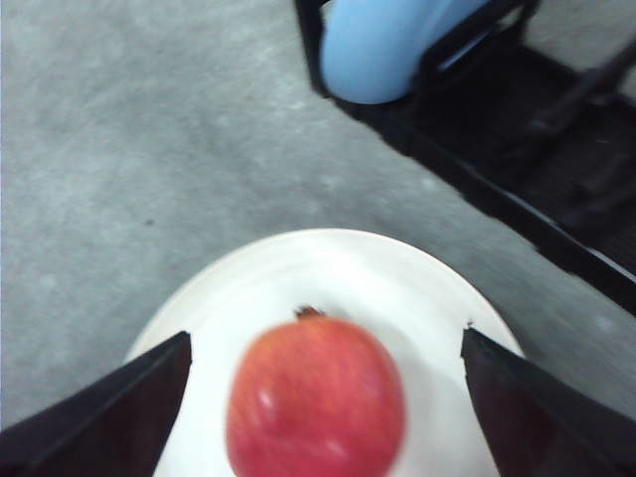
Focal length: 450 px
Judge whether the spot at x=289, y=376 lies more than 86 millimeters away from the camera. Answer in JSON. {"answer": true}
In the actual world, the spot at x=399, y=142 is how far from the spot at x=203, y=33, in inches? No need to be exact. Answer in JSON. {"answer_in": 8}
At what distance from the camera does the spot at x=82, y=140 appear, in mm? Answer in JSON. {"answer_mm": 343}
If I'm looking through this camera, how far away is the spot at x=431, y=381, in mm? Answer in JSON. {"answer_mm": 230}
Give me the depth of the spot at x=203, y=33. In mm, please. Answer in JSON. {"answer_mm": 381}
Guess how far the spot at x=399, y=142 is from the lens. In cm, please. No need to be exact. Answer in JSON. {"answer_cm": 29}
